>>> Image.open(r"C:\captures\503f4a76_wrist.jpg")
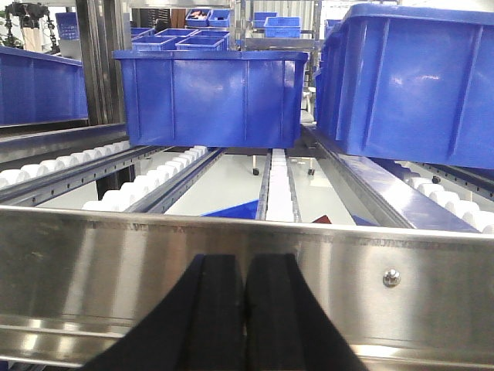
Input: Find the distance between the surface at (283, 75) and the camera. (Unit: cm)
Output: 65.9
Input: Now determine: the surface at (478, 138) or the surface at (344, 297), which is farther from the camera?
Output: surface at (478, 138)
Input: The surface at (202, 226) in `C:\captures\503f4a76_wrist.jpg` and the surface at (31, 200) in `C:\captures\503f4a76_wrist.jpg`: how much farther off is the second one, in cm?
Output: 21.3
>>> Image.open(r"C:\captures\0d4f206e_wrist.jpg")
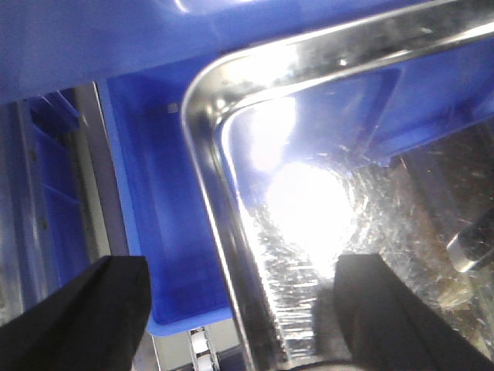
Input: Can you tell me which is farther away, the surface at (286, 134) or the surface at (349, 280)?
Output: surface at (286, 134)
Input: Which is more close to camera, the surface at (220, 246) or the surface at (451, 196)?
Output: surface at (220, 246)
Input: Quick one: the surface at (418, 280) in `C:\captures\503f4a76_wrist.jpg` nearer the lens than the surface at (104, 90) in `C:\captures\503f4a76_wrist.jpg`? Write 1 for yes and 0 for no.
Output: 1
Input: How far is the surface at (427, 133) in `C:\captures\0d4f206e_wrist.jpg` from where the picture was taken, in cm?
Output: 19.2
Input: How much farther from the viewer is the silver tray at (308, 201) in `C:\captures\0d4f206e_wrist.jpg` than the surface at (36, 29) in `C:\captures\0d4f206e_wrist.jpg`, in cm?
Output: 4.5
